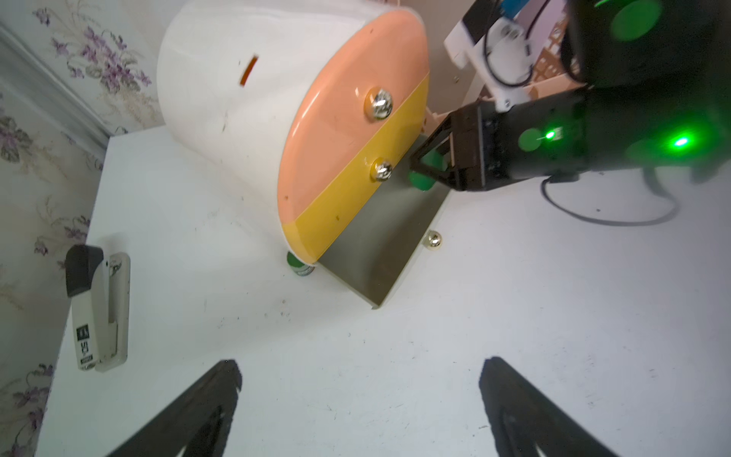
the green-lidded paint can located at 421,182 offset from the gripper tips along pointing direction ... 8.4 inches
the white-and-grey stapler located at 98,309 along-axis offset from the jaw tips ... 7.0 inches
left or right from the fingertips to the green-lidded paint can located at 421,182 ... right
the white-and-grey stapler located at 98,309 lateral offset from the gripper axis ... left: 12.8 inches
